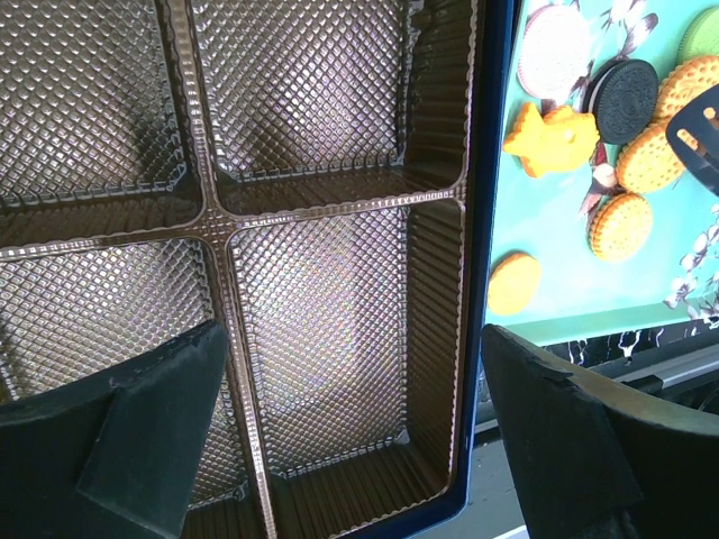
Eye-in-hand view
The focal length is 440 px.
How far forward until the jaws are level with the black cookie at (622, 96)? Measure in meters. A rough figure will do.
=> 0.16m
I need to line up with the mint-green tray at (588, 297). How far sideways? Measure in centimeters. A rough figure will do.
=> 17cm to the right
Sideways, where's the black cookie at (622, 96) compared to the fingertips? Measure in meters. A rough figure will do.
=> 0.15m to the right
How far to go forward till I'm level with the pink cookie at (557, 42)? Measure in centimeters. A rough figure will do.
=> 16cm
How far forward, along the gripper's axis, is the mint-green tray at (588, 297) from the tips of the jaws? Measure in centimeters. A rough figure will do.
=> 12cm
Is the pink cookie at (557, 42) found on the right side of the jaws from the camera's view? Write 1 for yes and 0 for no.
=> 1
